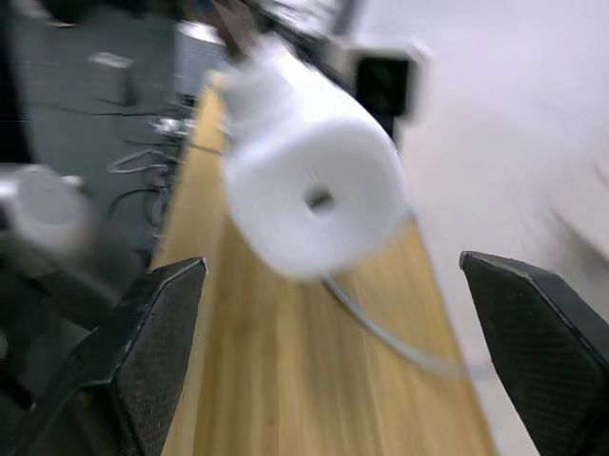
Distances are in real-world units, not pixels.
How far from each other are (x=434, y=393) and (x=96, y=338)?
1.134ft

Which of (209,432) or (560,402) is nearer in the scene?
(560,402)

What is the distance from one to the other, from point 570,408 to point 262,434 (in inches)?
10.27

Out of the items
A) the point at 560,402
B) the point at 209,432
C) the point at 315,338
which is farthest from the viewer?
the point at 315,338

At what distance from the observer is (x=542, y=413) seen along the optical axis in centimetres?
7.0

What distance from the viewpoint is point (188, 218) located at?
392mm

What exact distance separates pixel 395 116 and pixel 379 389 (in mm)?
237

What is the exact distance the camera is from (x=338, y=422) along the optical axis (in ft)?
0.98

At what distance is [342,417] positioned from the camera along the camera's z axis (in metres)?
0.30

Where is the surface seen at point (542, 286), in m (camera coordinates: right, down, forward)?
(0.048, 0.012, 0.073)

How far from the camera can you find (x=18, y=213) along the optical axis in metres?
0.34

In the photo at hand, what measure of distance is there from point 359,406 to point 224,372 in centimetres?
11.8

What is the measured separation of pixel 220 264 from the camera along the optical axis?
14.27 inches

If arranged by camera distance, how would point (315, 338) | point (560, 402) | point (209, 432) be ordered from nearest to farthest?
1. point (560, 402)
2. point (209, 432)
3. point (315, 338)

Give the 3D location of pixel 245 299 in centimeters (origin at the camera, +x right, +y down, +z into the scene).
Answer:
(-5.5, 6.9, 34.5)

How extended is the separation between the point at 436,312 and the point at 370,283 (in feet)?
0.26

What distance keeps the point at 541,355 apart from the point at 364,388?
282 mm

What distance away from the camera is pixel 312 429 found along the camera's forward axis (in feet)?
0.95

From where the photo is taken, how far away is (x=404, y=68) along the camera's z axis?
0.697 ft

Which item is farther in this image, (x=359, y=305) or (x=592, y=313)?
(x=359, y=305)

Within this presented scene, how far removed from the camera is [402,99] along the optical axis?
8.53 inches

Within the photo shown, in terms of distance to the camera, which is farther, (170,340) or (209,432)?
(209,432)

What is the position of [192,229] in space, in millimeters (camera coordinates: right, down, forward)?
(-116, 4, 384)
